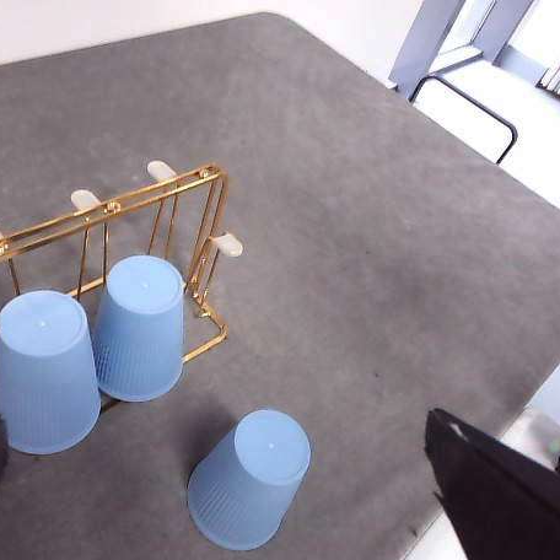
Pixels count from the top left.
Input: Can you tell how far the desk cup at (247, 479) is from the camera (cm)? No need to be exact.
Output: 38 centimeters
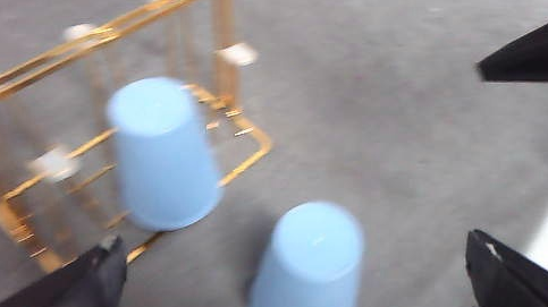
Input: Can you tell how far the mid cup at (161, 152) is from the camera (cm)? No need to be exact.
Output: 36 centimeters
